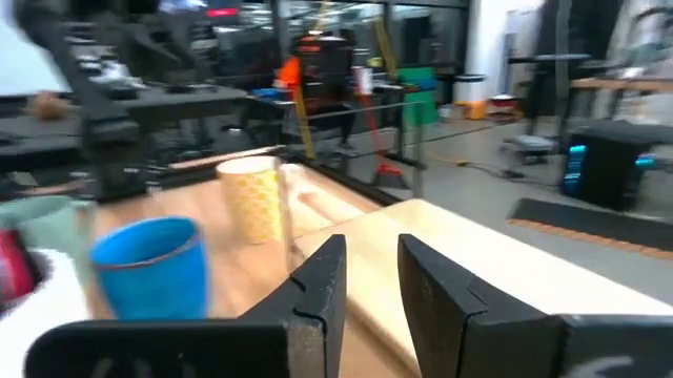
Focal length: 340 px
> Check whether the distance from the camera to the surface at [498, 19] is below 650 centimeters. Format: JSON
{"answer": true}
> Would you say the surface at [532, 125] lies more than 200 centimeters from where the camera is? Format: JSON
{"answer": true}
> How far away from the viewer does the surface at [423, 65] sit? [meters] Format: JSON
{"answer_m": 4.530}
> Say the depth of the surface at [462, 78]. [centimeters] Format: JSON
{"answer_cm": 464.3}
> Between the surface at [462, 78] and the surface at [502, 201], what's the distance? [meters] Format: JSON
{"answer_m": 2.675}
